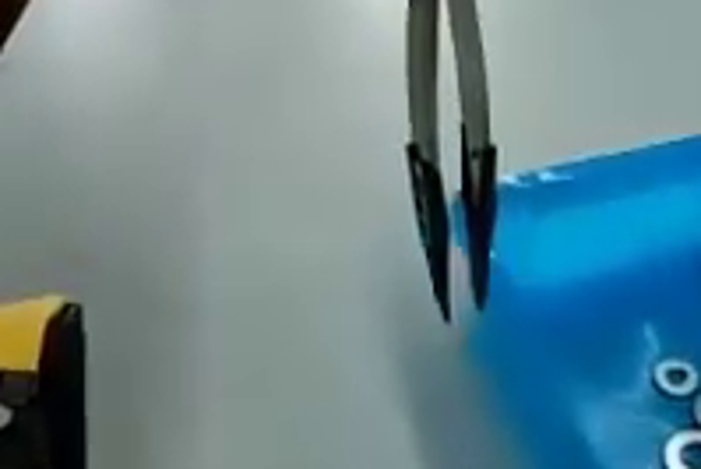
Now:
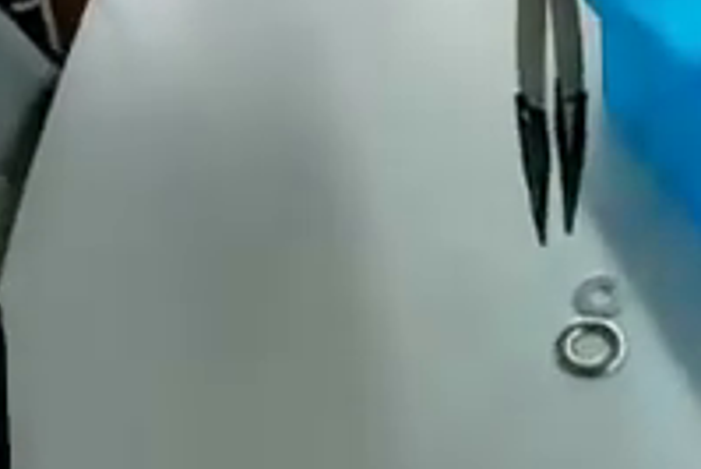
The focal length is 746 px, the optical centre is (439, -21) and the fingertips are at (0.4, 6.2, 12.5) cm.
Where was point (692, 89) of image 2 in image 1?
[568, 319]
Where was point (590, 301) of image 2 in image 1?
out of view
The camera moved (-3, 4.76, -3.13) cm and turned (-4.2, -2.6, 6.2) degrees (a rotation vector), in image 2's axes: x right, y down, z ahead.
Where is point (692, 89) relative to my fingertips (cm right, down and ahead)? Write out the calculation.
Match in image 1: (568, 319)
Lens distortion: too large to triangulate
Depth: about 20.2 cm
Right of the camera: about 7.2 cm
Down from the camera: about 3.1 cm
Offset = (right, down, depth) - fingertips = (7.2, 3.1, 20.2) - (0.4, 6.2, 12.5) = (6.8, -3.1, 7.7) cm
Between the fingers? no
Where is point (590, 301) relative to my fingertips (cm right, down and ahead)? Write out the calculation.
Match in image 1: out of view, so can't triangulate
Depth: about 19.6 cm
Right of the camera: about 4.3 cm
Down from the camera: about 9.2 cm
Offset = (right, down, depth) - fingertips = (4.3, 9.2, 19.6) - (0.4, 6.2, 12.5) = (3.9, 3.0, 7.1) cm
Between the fingers? no
